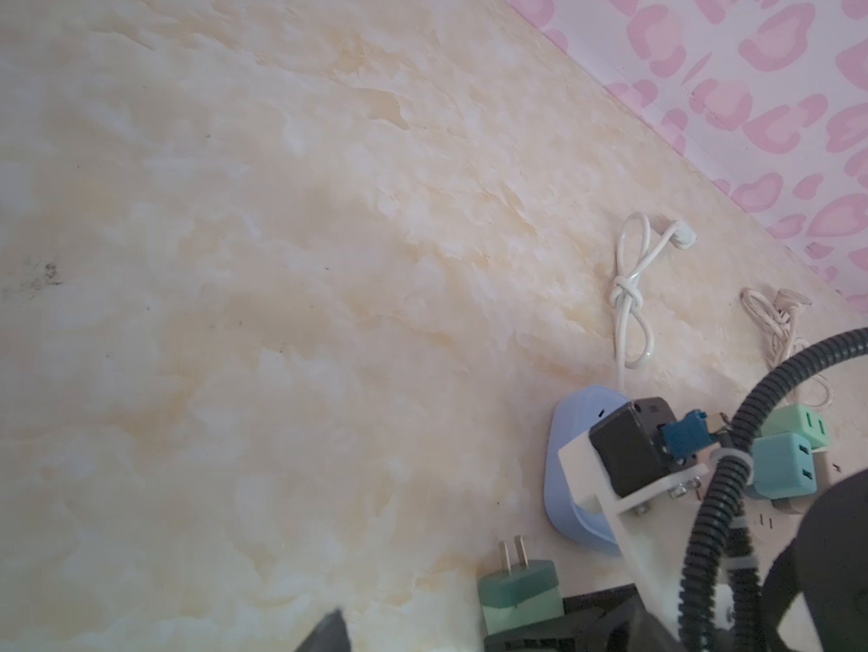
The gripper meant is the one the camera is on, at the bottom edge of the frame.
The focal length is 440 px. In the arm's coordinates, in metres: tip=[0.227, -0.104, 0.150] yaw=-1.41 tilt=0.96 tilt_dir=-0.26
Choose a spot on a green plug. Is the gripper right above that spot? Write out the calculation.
Green plug: at (518, 591)
Where the gripper would land: (327, 606)
Gap right in the picture ≈ 0.093 m
Gap up in the picture ≈ 0.004 m
Picture right, in the arm's axes = (cos(yaw), sin(yaw)) = (cos(-1.41), sin(-1.41)) = (0.160, -0.987)
Picture up, in the arm's axes = (-sin(yaw), cos(yaw)) = (0.987, 0.160)
Move = gap right × picture right + gap up × picture up = 0.093 × (0.160, -0.987) + 0.004 × (0.987, 0.160) = (0.019, -0.091) m
Goal = tip + move = (0.227, -0.104) + (0.019, -0.091) = (0.246, -0.195) m
Distance to move = √(0.019² + (-0.091)²) = 0.093 m
Lined up (within 0.02 m)? 0.093 ≥ 0.02, so no
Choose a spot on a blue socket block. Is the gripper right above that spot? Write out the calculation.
Blue socket block: at (781, 451)
Where the gripper would land: (327, 606)
Gap right in the picture ≈ 0.308 m
Gap up in the picture ≈ 0.091 m
Picture right, in the arm's axes = (cos(yaw), sin(yaw)) = (cos(-1.41), sin(-1.41)) = (0.160, -0.987)
Picture up, in the arm's axes = (-sin(yaw), cos(yaw)) = (0.987, 0.160)
Move = gap right × picture right + gap up × picture up = 0.308 × (0.160, -0.987) + 0.091 × (0.987, 0.160) = (0.139, -0.289) m
Goal = tip + move = (0.227, -0.104) + (0.139, -0.289) = (0.366, -0.393) m
Distance to move = √(0.139² + (-0.289)²) = 0.321 m
Lined up (within 0.02 m)? 0.321 ≥ 0.02, so no
